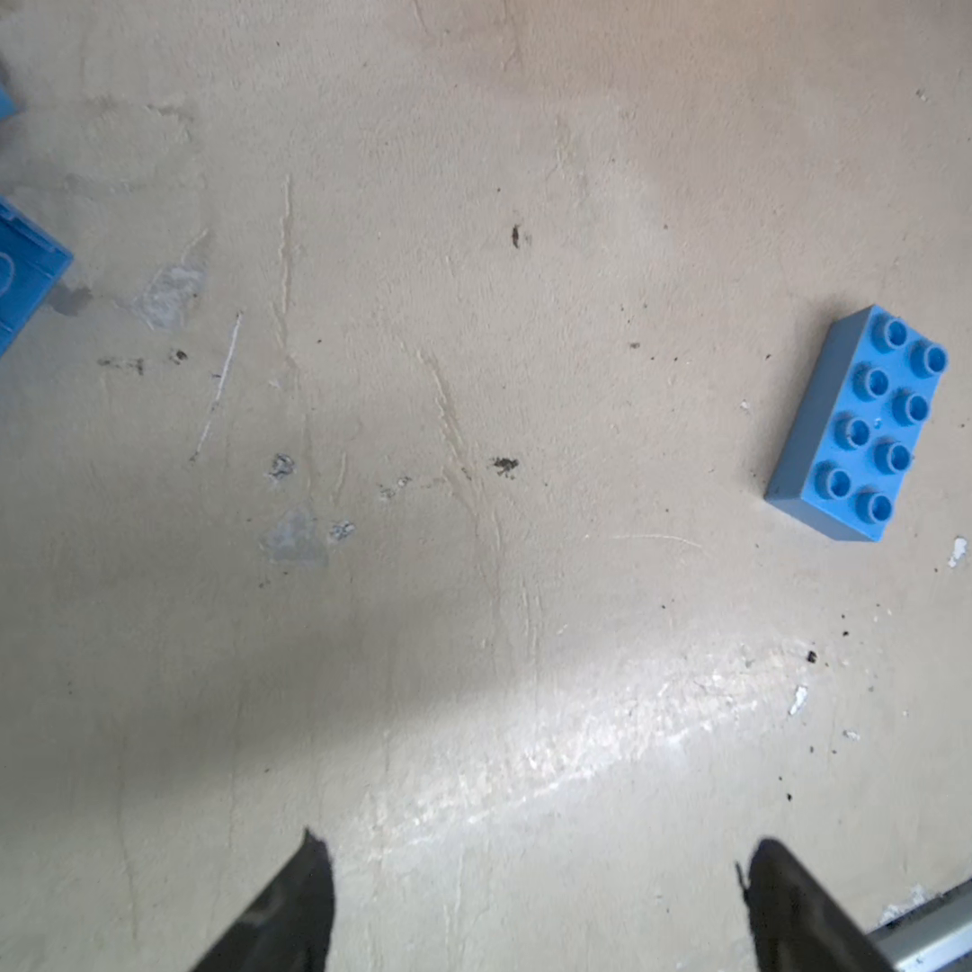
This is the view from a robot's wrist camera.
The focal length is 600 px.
The side of the gripper that the studs-up blue lego located at (858, 425) is on is the right.
The studs-up blue lego located at (858, 425) lies ahead of the gripper tips, along the gripper axis, by 11.6 centimetres.
The up/down offset of the studs-up blue lego located at (858, 425) from the tool axis, in the gripper's own frame, is 3.0 centimetres up.
